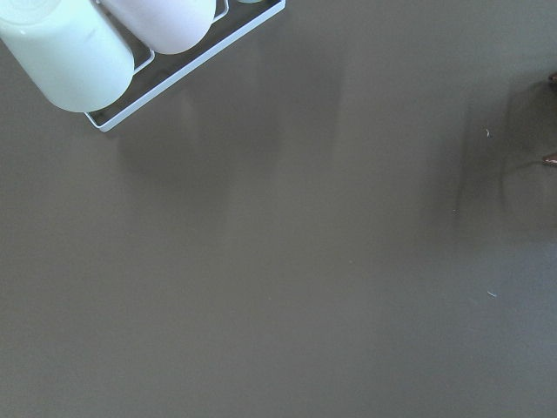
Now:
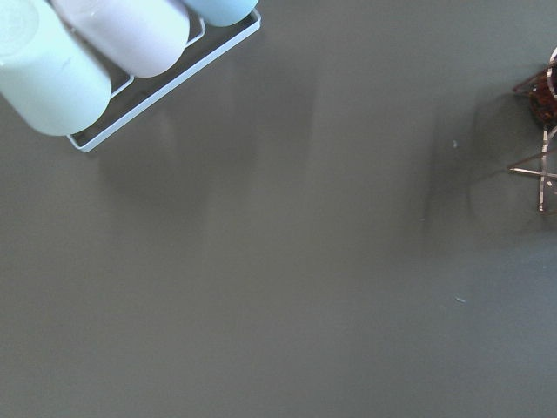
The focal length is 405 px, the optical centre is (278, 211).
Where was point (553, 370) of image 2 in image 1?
out of view
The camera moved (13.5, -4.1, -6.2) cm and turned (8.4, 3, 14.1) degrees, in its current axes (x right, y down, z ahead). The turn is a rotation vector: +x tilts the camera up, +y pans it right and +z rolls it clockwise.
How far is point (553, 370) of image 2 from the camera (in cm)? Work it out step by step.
Match in image 1: out of view, so can't triangulate
Estimated depth ≈ 42.6 cm
